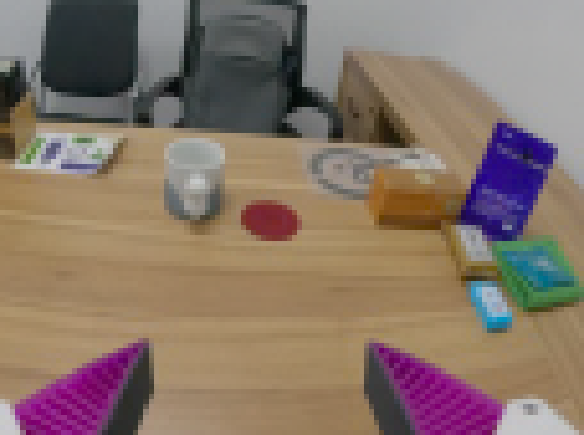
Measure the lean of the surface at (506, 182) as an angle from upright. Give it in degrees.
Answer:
9
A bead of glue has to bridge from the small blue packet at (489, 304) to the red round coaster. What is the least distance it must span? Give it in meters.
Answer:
0.270
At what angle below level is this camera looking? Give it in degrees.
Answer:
37
